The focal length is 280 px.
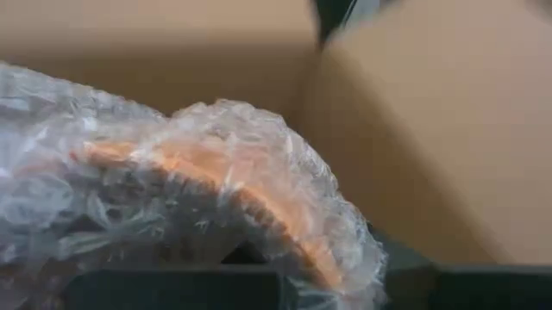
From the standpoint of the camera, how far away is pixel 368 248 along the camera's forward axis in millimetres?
63

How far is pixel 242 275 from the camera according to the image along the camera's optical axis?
0.034 meters

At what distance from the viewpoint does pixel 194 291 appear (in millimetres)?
35

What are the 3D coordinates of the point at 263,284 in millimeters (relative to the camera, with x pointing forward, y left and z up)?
(34, 2, -16)

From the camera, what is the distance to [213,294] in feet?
0.114

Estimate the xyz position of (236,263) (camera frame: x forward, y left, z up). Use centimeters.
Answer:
(5.8, 0.8, -2.2)

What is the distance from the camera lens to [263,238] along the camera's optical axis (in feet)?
0.240

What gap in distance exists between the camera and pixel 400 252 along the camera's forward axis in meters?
0.062

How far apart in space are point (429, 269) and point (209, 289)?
2.9 centimetres

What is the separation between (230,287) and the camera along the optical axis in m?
0.034

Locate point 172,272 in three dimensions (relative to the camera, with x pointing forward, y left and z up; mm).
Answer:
(34, 13, -14)

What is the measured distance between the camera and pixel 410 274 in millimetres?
41

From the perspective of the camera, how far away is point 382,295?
0.049 metres
